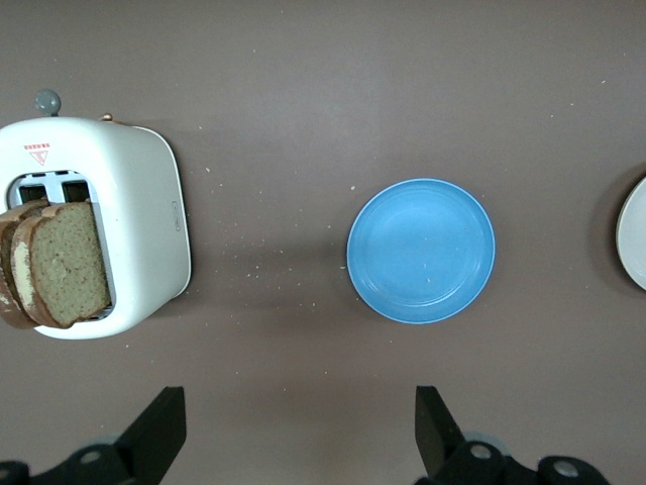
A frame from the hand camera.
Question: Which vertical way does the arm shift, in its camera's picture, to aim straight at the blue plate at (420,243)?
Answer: up

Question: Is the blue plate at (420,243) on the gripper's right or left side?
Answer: right

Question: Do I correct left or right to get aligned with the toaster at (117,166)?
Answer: left

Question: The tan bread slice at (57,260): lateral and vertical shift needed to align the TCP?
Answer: 22.4 cm left / 3.5 cm up

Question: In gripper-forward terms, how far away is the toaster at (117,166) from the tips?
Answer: approximately 22.5 cm

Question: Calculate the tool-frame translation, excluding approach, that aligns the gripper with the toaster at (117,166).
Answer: 19.4 cm left / 12.1 cm up

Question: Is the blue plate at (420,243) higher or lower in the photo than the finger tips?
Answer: higher

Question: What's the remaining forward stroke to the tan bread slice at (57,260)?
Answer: approximately 17.6 cm

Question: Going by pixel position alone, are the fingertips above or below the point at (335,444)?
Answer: above

